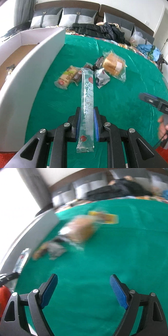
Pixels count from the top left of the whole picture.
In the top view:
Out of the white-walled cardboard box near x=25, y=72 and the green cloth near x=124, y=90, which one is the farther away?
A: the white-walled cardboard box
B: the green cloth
B

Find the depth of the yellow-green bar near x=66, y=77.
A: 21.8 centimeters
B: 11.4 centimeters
A

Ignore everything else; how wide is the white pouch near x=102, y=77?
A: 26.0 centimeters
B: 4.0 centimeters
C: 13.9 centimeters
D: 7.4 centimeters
B

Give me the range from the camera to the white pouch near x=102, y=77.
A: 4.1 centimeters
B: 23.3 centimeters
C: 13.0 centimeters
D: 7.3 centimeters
B

